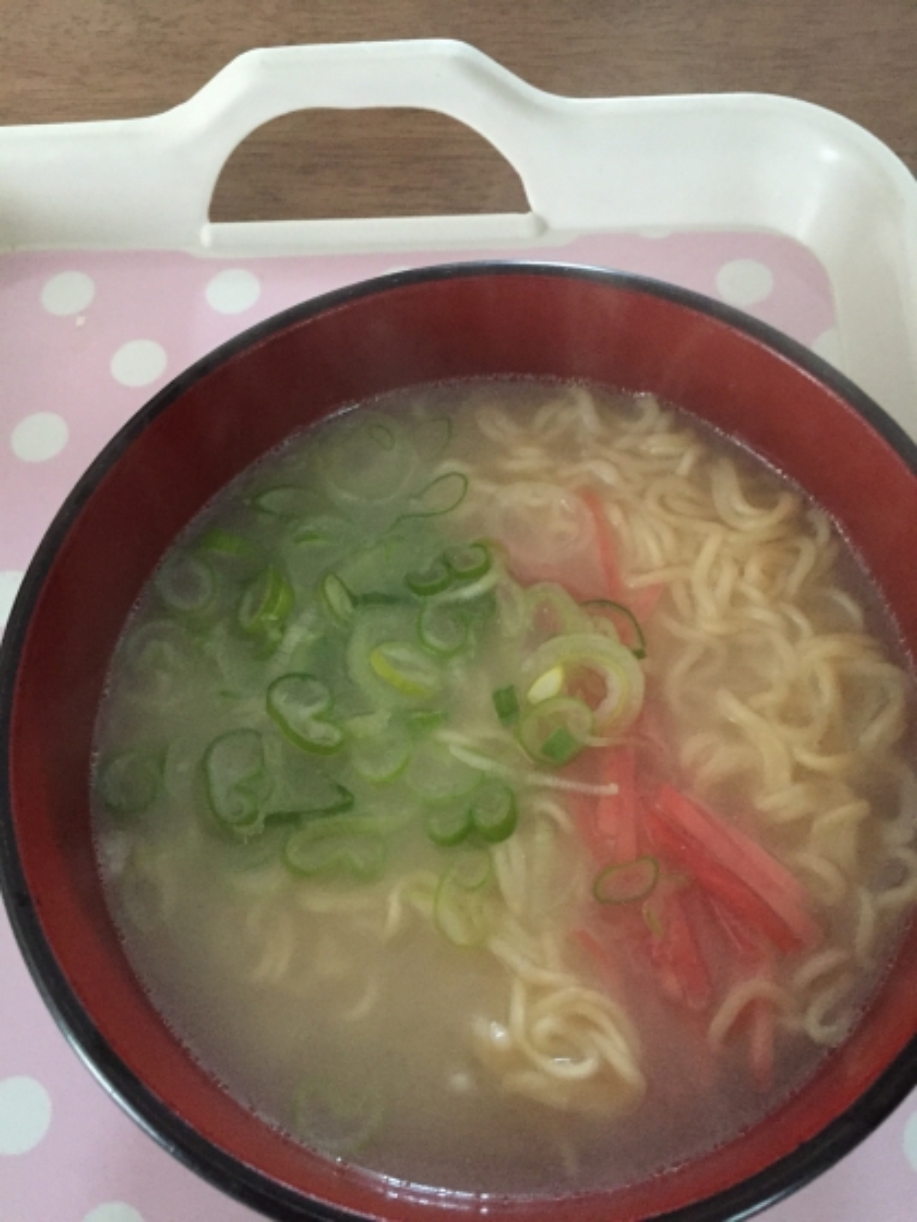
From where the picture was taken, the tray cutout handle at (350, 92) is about 46.6 centimeters away.
